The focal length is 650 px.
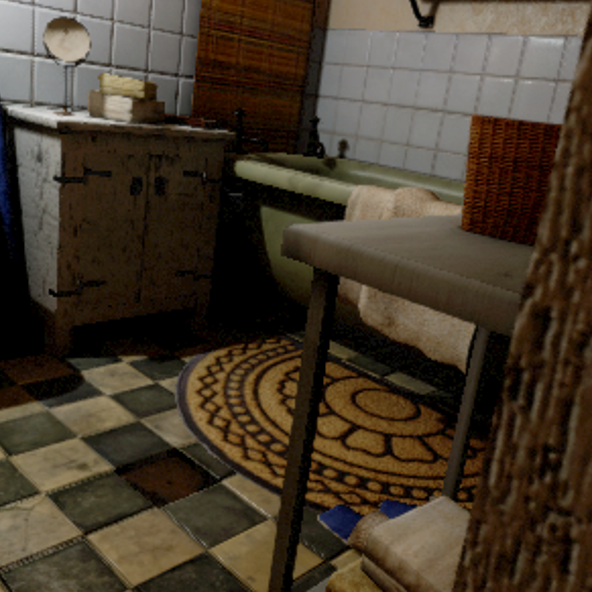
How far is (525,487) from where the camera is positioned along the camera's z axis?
55 centimetres

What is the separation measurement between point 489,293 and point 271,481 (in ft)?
4.20

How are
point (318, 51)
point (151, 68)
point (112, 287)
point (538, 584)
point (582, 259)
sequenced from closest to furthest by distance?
1. point (582, 259)
2. point (538, 584)
3. point (112, 287)
4. point (151, 68)
5. point (318, 51)

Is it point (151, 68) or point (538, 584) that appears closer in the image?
point (538, 584)

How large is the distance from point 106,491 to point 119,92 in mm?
1487

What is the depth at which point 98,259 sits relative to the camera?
2.50m

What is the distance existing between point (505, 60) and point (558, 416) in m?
2.79

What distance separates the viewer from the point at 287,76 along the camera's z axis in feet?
11.5

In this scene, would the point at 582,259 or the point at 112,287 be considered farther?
the point at 112,287

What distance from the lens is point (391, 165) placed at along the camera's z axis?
3.45m

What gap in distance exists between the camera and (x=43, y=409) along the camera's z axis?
6.90ft

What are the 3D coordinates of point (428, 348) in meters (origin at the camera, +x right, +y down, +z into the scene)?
(0.43, 0.17, 2.14)

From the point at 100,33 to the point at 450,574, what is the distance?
99.1 inches

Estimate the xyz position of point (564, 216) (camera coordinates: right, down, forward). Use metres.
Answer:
(0.21, -0.06, 0.50)

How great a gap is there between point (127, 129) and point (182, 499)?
53.4 inches

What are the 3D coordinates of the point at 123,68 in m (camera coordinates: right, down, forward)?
(-0.76, -1.01, 2.84)

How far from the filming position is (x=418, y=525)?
1.19 meters

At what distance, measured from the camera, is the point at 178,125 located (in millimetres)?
2740

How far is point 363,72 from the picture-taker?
3499 millimetres

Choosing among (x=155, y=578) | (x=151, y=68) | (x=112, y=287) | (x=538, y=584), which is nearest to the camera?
(x=538, y=584)

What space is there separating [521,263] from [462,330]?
1.14m

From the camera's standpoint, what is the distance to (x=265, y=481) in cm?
189

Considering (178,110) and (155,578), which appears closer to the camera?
(155,578)
